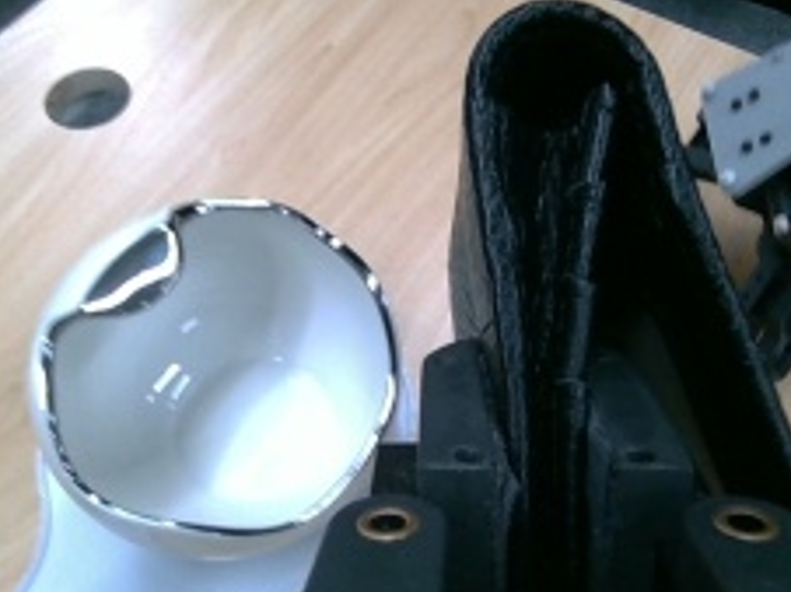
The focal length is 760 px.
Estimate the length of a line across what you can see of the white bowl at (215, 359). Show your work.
True span ≈ 12.8 cm
Edge pixels: (213, 201), (213, 555)
Span in the image = 555 − 201 = 354 px
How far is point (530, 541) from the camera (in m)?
0.087
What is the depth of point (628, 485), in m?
0.077
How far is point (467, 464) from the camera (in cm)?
7.9
